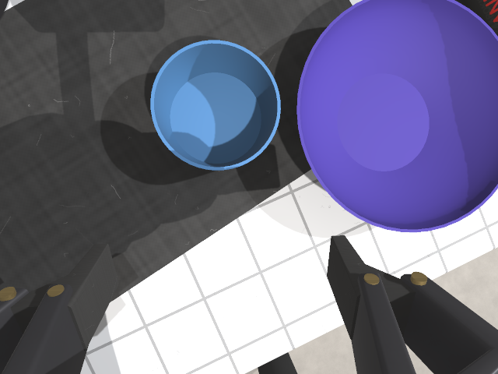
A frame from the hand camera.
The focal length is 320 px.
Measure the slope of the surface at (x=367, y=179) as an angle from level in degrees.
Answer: 32
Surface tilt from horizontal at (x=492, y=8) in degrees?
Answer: 77
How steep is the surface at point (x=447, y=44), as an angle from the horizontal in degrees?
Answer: 42
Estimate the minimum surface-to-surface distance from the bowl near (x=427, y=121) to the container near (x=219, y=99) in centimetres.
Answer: 1.0
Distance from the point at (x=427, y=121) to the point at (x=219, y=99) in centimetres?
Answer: 16.1
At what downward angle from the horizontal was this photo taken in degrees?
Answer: 83
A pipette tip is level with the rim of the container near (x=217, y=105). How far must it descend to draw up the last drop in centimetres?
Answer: 3.9
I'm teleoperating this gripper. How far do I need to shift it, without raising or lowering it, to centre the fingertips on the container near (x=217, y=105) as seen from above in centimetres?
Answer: 7.8
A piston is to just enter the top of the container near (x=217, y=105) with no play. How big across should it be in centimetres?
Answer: 7.4
